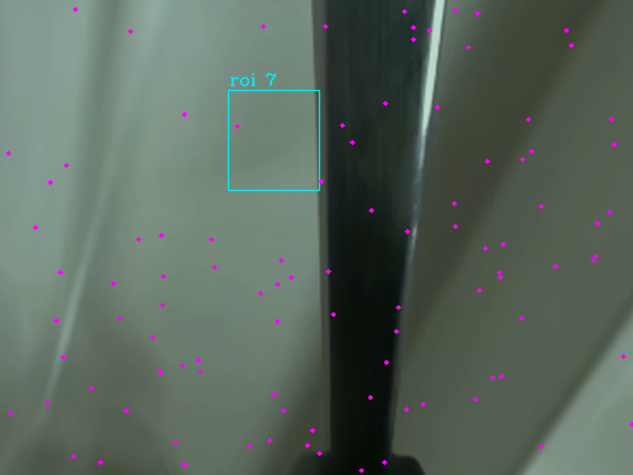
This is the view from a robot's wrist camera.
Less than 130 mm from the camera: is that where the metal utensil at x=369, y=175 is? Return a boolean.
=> True
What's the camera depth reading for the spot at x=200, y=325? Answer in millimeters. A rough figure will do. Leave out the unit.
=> 158
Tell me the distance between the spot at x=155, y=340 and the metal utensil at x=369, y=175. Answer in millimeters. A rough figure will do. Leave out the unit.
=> 111
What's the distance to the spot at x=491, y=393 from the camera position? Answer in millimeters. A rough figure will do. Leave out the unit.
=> 156
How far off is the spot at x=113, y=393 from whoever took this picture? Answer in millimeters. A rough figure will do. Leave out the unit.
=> 168
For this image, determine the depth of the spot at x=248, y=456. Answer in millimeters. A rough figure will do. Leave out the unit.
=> 170
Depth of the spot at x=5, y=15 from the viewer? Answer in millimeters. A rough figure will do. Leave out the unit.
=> 126
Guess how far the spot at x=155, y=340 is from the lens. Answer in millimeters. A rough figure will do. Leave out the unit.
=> 161
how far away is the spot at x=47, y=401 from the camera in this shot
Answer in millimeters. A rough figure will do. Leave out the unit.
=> 168
